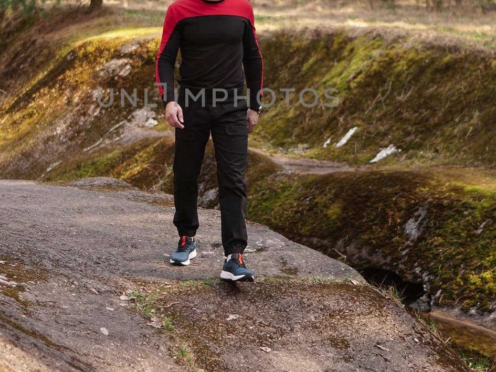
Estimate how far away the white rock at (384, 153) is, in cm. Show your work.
Endpoints: (368, 162), (396, 147)
Physical span: about 39.1 cm
Span in the image = sqrt((396 - 368)^2 + (162 - 147)^2) = 32 px
Focal length: about 750 px
Depth = focal length * physical span / span in the image = 750 * 39.1 / 32 = 916.4 cm
